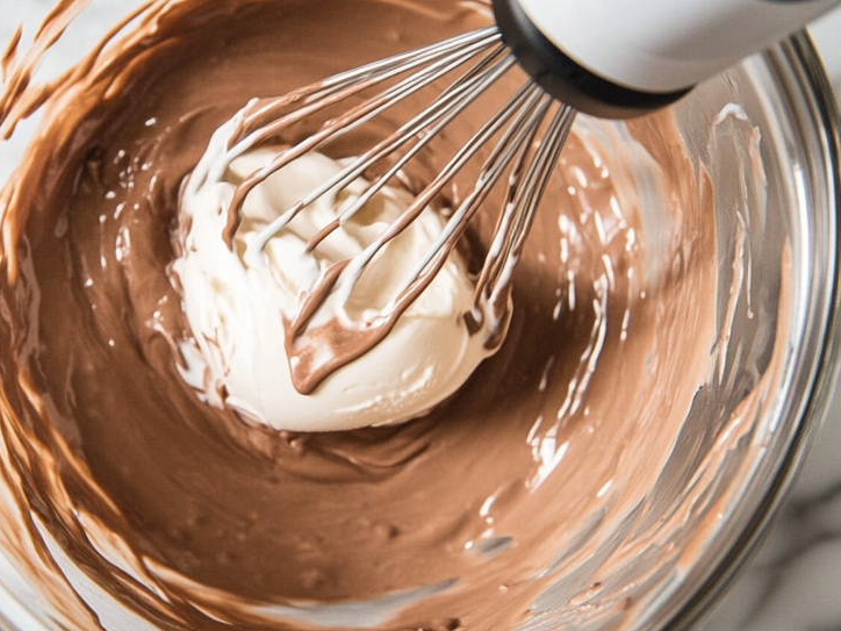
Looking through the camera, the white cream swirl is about 0.393 m away.
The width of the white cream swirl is 0.065 m.
